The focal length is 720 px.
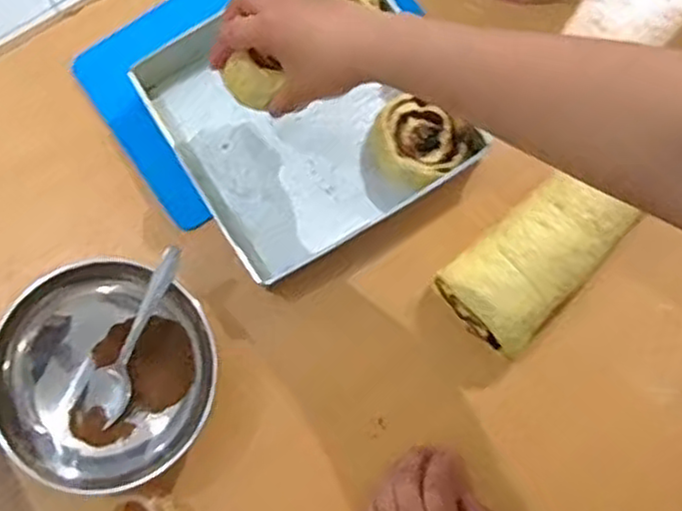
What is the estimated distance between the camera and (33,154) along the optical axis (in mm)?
613

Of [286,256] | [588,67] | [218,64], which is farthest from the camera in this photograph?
[286,256]

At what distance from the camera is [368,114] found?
2.043 ft

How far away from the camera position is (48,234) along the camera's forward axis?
0.613 m

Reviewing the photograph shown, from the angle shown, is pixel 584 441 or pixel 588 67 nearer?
pixel 588 67

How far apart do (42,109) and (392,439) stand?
0.407 metres

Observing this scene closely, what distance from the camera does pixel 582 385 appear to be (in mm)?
604

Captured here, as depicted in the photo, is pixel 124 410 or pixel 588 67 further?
pixel 124 410

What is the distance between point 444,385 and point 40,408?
31.4 cm

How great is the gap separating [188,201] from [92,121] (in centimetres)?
11.2

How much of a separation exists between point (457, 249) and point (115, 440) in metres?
0.316

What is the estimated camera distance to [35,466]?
20.25 inches

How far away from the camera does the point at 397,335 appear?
0.595m

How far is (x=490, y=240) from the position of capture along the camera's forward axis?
57.0cm

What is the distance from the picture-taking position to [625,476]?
1.893 feet

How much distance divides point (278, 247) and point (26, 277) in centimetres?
21.6

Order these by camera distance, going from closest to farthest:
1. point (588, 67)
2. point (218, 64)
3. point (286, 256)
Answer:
point (588, 67), point (218, 64), point (286, 256)

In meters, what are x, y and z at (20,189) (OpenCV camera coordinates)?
(-0.277, -0.057, 0.610)

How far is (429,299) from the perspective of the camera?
598mm

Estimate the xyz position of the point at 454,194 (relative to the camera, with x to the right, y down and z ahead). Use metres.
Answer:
(0.097, -0.052, 0.619)

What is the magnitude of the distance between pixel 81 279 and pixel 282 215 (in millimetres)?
173

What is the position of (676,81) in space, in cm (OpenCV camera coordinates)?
(16.5, -8.6, 36.0)
